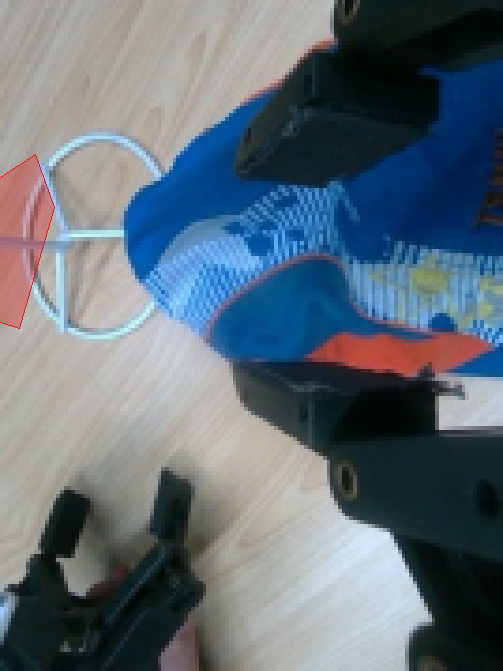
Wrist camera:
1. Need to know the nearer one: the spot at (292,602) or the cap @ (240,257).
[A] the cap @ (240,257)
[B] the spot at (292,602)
A
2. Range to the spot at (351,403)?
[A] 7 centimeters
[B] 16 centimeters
A
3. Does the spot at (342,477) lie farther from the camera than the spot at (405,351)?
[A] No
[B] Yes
A
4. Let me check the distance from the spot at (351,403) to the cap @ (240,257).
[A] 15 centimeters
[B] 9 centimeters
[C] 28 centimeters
A
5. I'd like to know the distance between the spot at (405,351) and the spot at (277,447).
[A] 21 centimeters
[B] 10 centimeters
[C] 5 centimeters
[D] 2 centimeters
B
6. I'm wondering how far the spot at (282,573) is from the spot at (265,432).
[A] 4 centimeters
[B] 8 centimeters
B
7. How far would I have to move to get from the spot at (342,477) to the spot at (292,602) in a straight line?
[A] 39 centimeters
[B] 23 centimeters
B
